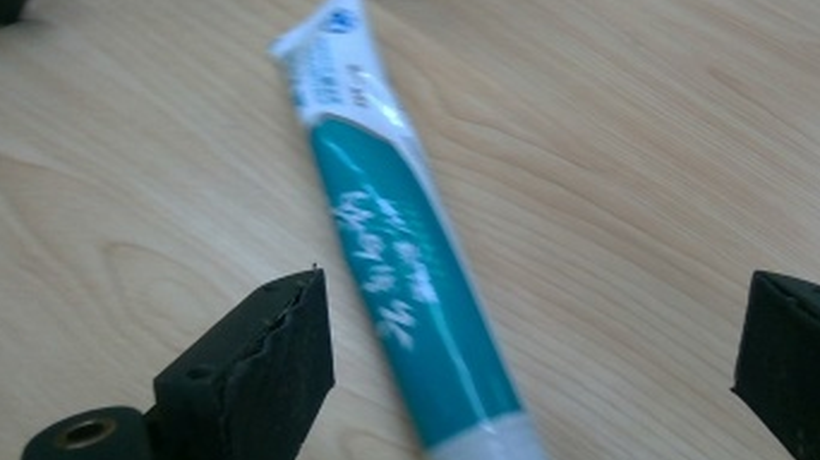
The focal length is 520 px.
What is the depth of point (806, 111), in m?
0.239
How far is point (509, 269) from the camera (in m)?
0.180
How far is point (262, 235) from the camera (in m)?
0.172
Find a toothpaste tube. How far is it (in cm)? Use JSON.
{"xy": [473, 422], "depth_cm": 13.2}
